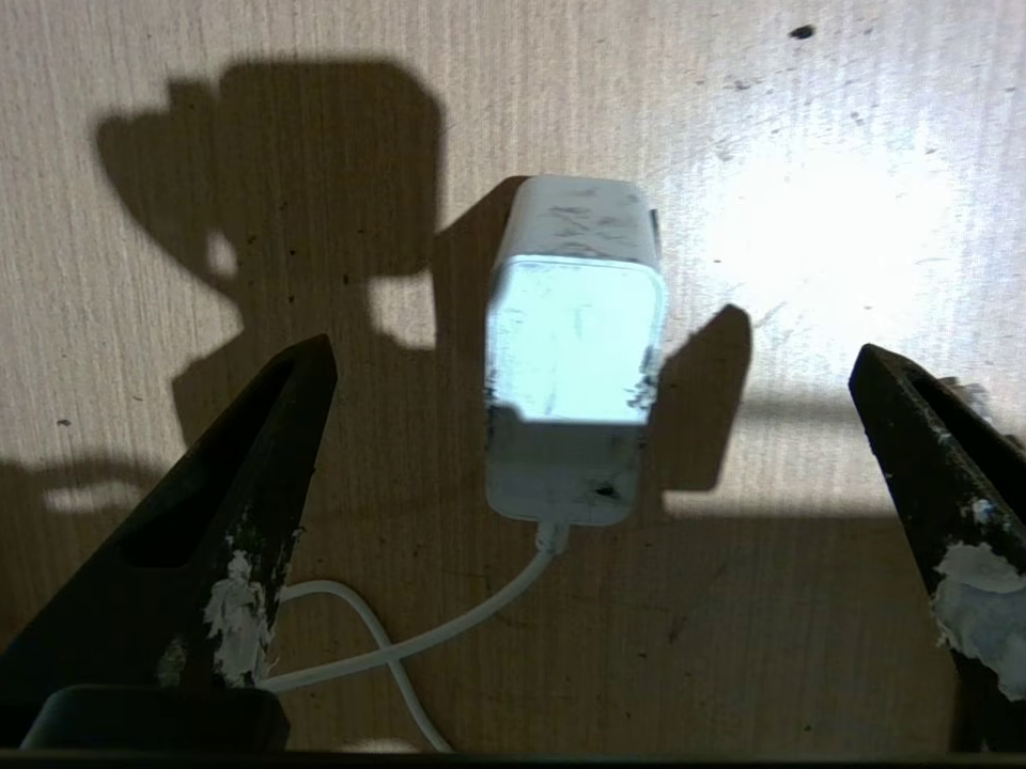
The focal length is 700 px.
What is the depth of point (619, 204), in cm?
14.2
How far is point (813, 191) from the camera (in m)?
0.17
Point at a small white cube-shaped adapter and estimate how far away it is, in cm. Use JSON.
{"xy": [575, 305], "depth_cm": 12.1}
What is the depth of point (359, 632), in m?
0.21
